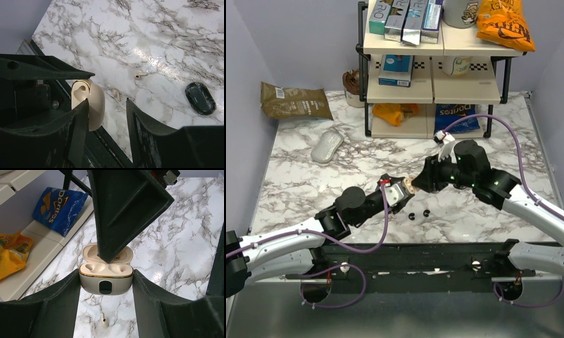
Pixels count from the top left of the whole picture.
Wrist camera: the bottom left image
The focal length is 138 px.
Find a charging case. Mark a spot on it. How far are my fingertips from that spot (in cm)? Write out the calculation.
Where the fingertips would meet: at (106, 273), depth ≈ 14.9 cm
Charging case: at (105, 282), depth ≈ 12.6 cm
Forward = object depth − fingertip depth = 12.6 − 14.9 = -2.3 cm
Right of the fingertips ≈ 0.0 cm
Down from the fingertips ≈ 0.6 cm
Straight-line distance = √(forward² + right² + down²) = √((-2.3)² + 0.0² + 0.6²) = 2.4 cm
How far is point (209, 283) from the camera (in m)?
0.296
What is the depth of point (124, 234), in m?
0.121
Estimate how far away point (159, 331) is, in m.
0.066
